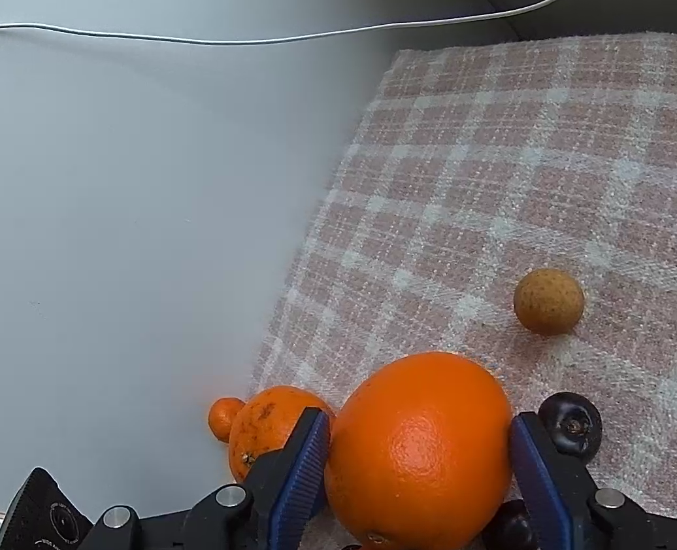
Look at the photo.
When you look at this photo, can you tell me which of the two, the point at (213, 526) or the point at (335, 424), is positioned farther away from the camera that took it?
A: the point at (213, 526)
B: the point at (335, 424)
B
What's farther from the viewpoint: the point at (199, 361) or the point at (466, 146)?
A: the point at (466, 146)
B: the point at (199, 361)
B
From where the camera stands, is the point at (493, 443) or the point at (281, 292) closer?
A: the point at (281, 292)
B: the point at (493, 443)
B
